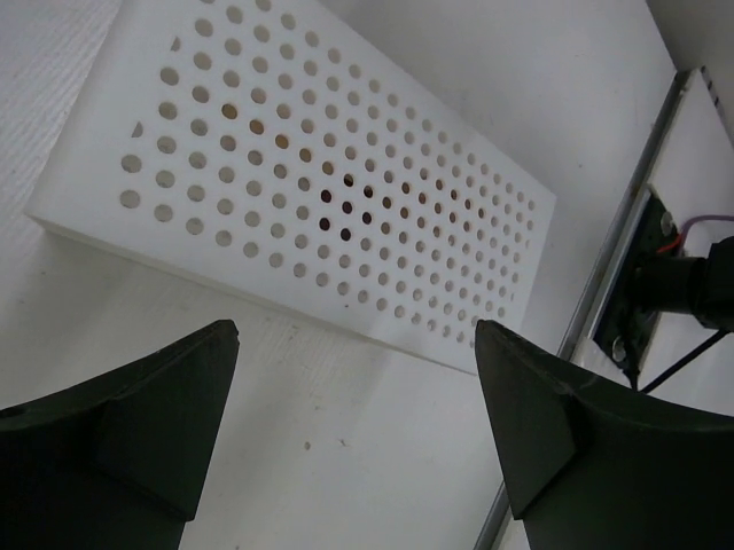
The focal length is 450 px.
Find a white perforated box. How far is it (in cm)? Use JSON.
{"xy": [246, 149], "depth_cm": 13.3}
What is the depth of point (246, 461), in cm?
26.7
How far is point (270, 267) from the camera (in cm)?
13.9
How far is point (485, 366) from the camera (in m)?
0.14
